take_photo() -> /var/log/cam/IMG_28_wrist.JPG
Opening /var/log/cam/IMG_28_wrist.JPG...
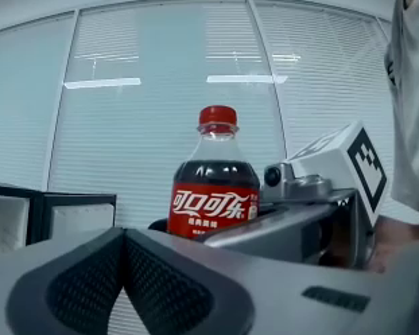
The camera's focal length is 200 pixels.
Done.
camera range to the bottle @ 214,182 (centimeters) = 12.1
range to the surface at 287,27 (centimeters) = 107.3
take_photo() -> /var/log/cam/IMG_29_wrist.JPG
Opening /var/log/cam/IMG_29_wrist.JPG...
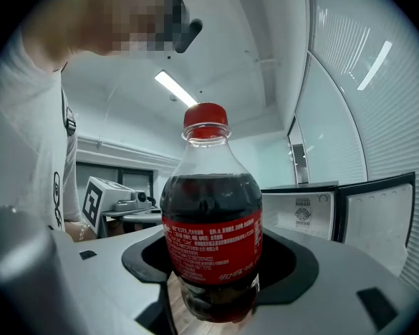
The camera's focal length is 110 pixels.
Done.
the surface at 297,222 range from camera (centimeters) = 49.7
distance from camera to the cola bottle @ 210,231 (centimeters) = 5.6
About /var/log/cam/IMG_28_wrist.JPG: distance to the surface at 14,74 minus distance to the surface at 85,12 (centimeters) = -14.0
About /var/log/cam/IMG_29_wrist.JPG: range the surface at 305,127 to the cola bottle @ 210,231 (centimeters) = 179.8
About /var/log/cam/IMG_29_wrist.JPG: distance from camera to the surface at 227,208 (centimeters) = 6.0
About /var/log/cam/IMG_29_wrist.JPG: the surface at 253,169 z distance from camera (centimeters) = 247.3
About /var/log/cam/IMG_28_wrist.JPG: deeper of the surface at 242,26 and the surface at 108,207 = surface at 242,26
